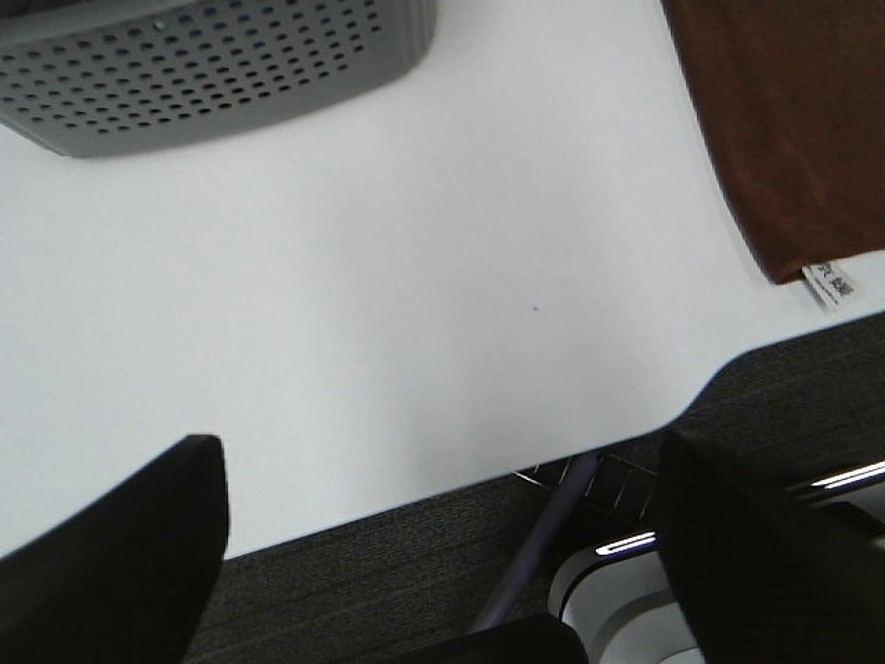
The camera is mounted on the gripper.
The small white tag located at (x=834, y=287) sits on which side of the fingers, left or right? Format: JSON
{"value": "right"}
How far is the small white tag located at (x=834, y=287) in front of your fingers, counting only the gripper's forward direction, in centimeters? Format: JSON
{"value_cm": 22.3}
